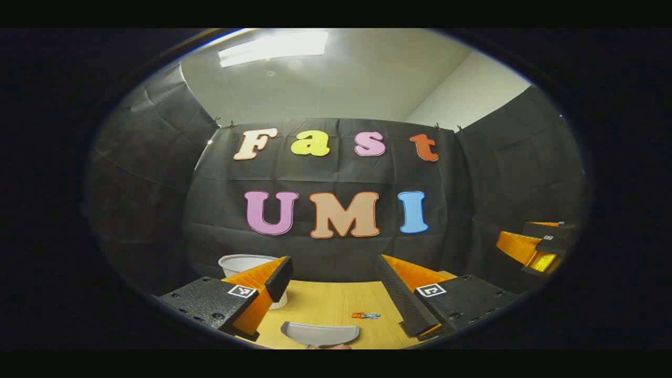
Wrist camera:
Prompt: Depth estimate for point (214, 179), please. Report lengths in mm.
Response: 625

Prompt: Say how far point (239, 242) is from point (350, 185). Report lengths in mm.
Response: 526

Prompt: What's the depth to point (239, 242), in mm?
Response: 572

